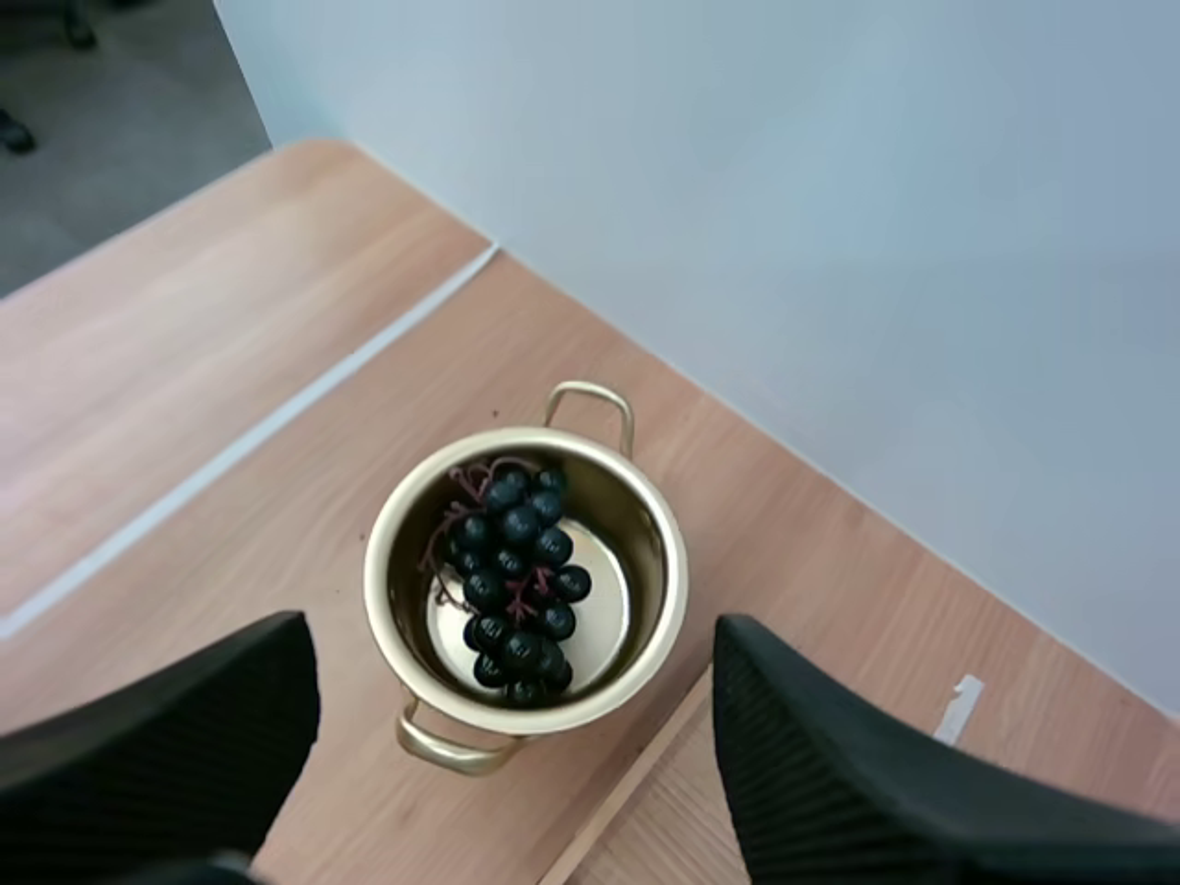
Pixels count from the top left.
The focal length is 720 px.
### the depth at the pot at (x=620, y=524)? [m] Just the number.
0.427

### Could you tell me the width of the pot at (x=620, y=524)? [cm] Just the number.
16.4

